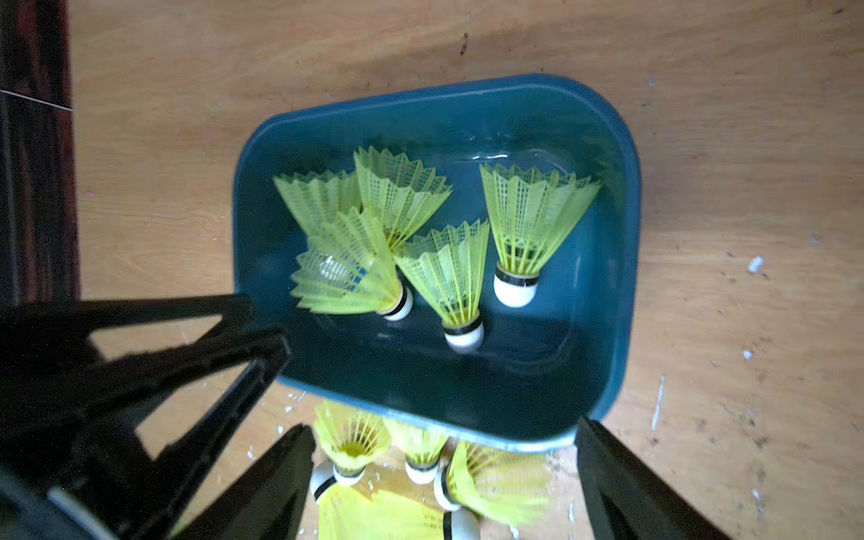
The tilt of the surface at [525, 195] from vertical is 54 deg.
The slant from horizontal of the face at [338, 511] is 35 deg.
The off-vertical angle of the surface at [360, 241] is 70 deg.
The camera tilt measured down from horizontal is 67 deg.
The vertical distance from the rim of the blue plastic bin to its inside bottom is 0.061 m.
